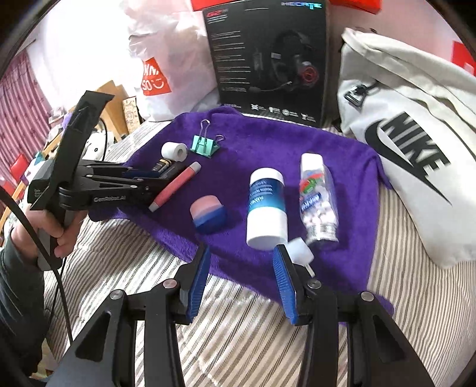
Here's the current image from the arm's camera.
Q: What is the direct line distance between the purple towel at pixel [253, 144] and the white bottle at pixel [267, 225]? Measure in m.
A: ~0.157 meters
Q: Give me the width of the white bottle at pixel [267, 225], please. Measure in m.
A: roughly 0.032 meters
